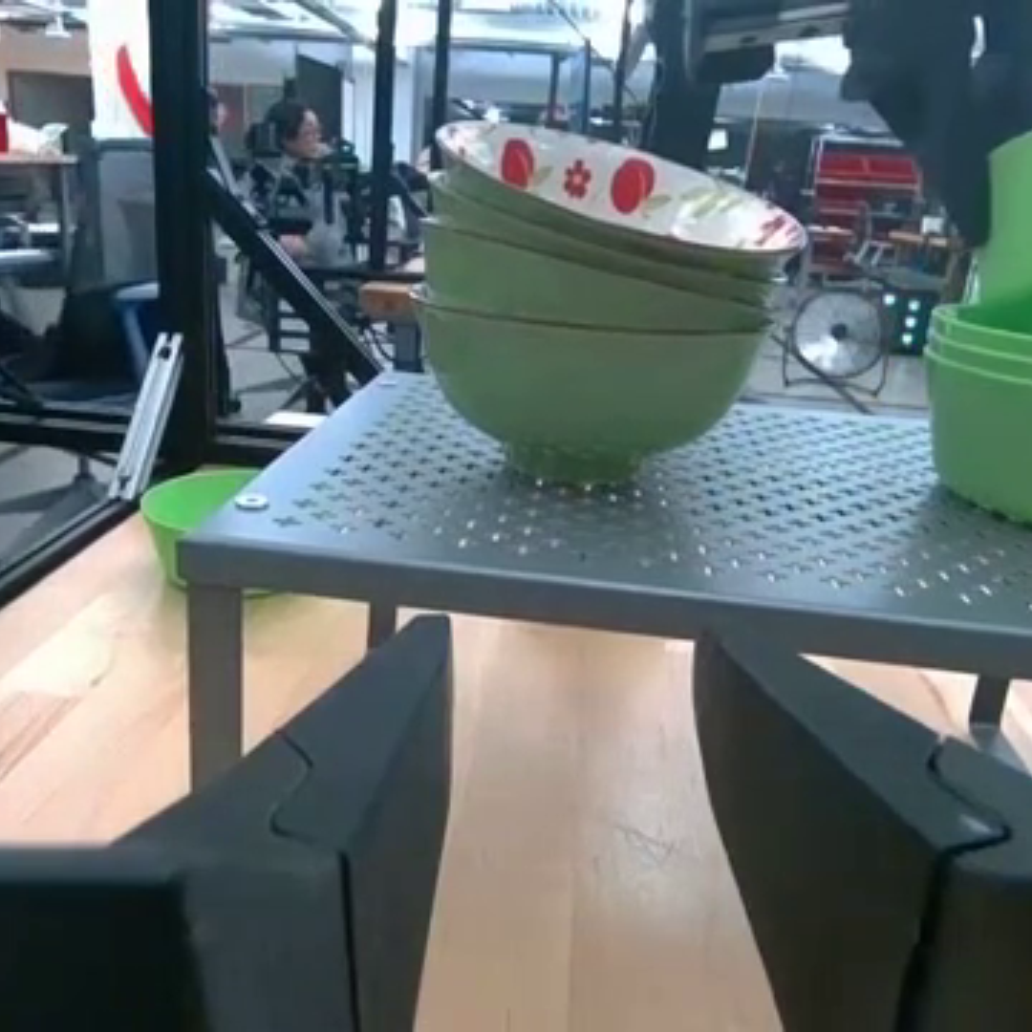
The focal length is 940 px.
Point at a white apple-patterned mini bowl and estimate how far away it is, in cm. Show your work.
Location: (586, 184)
Edges: (440, 139), (798, 251)
Size in pixels = sqrt((798 - 440)**2 + (251 - 139)**2) = 375 px
Physical size ~ 11.8 cm
Distance from the camera = focal length * physical size / size in pixels = 940 * 11.8 / 375 = 29.6 cm
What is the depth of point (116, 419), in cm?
86.4
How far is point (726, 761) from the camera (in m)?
0.092
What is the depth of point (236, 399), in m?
0.902
